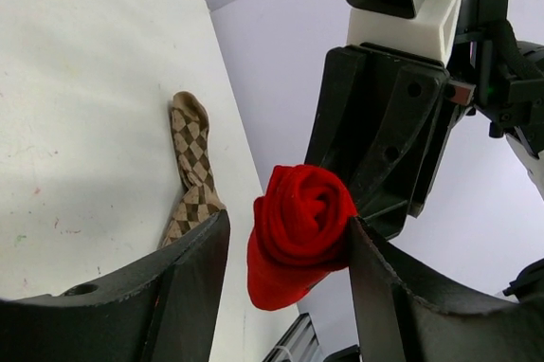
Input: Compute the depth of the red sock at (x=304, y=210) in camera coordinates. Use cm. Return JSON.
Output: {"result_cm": 13}
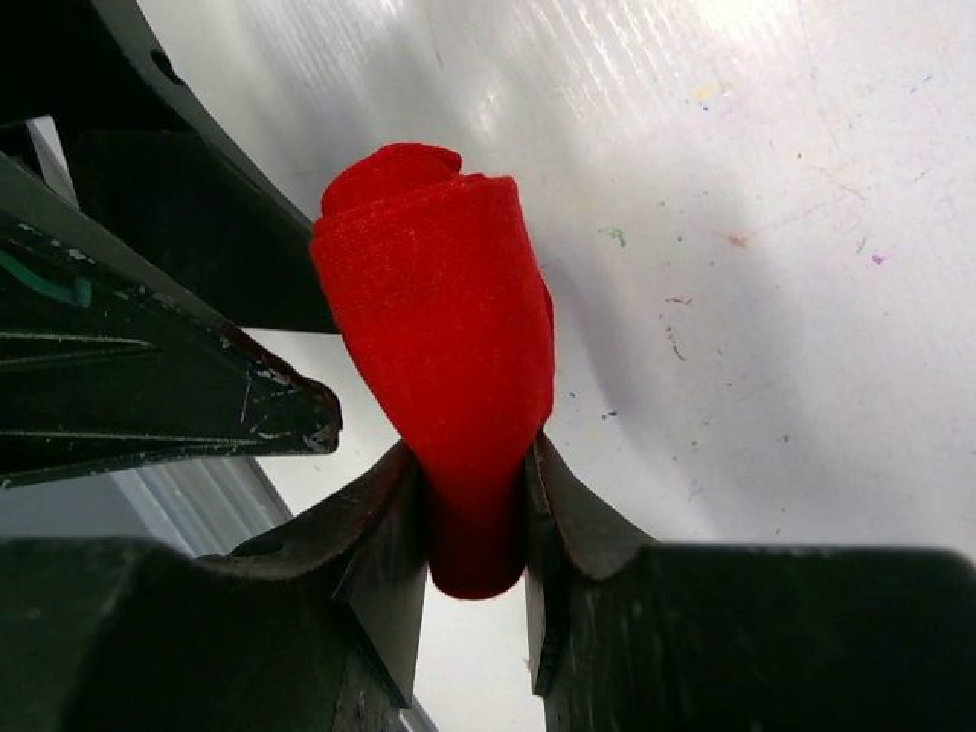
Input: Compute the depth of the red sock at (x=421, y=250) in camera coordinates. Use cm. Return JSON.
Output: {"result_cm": 10}
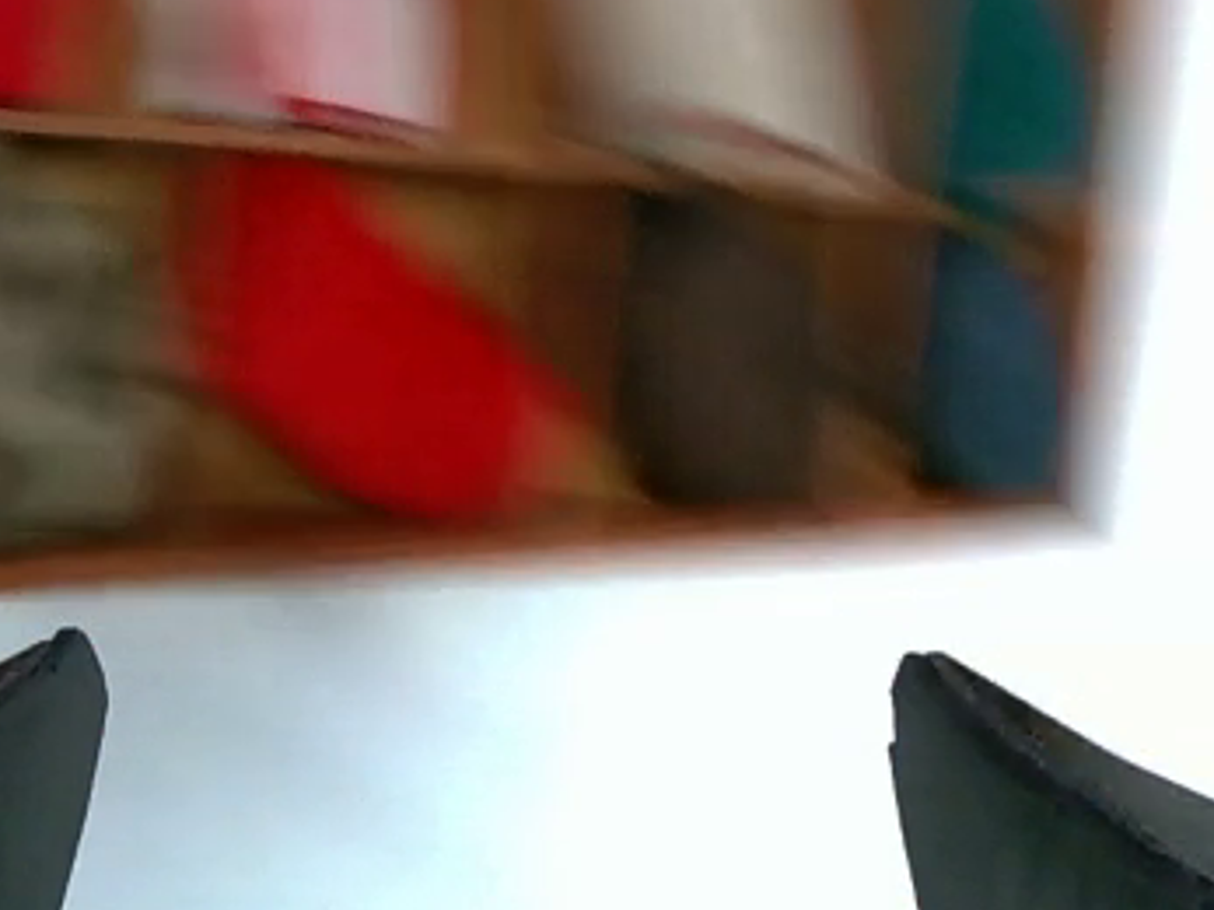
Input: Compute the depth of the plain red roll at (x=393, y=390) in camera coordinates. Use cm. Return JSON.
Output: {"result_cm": 29}
